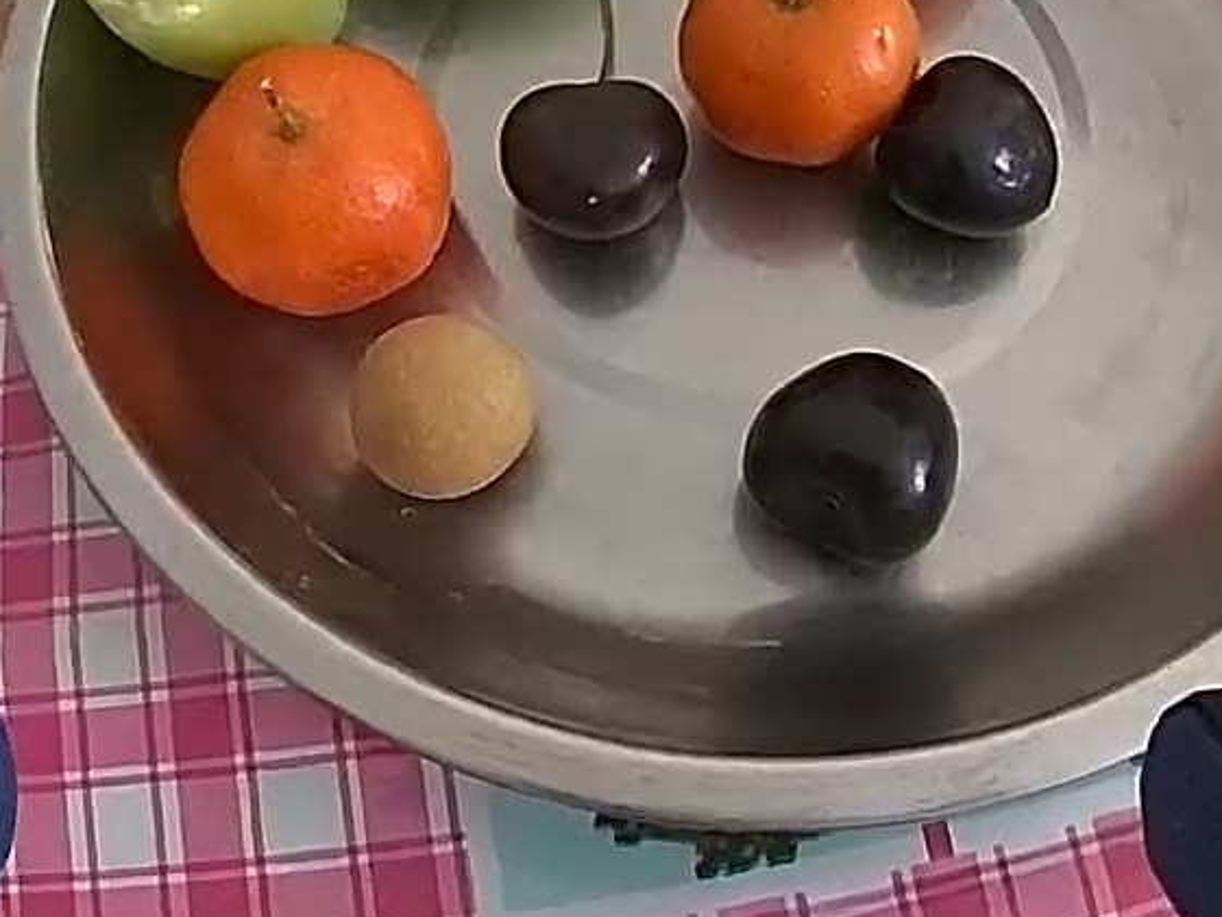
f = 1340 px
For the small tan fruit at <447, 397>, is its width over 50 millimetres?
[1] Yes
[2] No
2
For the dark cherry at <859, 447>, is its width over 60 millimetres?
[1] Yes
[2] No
2
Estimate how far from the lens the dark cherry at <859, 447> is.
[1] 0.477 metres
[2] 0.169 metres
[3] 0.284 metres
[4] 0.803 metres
2
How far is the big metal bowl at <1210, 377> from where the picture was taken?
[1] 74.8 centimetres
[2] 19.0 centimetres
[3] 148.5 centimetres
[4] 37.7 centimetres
2
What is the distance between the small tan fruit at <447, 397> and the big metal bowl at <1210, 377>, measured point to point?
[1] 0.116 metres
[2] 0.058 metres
1
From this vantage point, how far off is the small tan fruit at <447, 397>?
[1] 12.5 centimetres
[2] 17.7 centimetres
2
